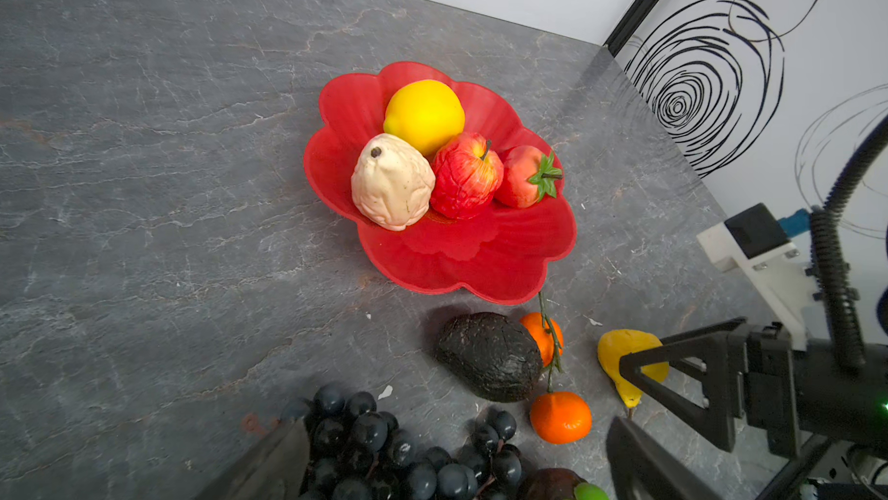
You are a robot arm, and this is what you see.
What lateral offset do the fingertips have to make up to be aligned with the wrinkled yellow pear-like fruit at (391,178)? Answer in centimetres. Roughly is fine. left: 4
Please give the horizontal and the vertical move that line up the jaws with the yellow lemon at (424,120). Answer in centimetres. Roughly is fine. left: 3 and up: 5
Does the direction the gripper faces take it within 5 centimetres of the red apple at (466,164)? Return a boolean. true
Hey, is the red flower-shaped fruit bowl at (489,254) within 45 centimetres of your fingertips right now? Return a boolean. true
How far forward must the end effector still travel before its fingertips draw level with the red apple at (466,164)? Answer in centimetres. Roughly is fine. Digits only. 21
Quick check: fingertips to the yellow lemon at (424,120), along the approach axis, how far? Answer in centimetres. Roughly is fine. Digits only. 25
